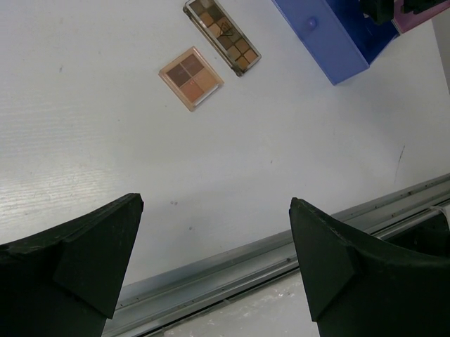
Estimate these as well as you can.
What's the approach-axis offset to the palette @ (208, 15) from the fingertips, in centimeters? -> 35.3 cm
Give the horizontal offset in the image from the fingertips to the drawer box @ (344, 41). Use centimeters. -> right by 19.1 cm
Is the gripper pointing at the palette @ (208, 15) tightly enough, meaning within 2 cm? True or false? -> false
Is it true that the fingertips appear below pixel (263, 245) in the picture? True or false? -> false
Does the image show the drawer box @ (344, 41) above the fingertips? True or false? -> true
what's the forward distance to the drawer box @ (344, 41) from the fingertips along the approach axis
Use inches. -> 13.7 in
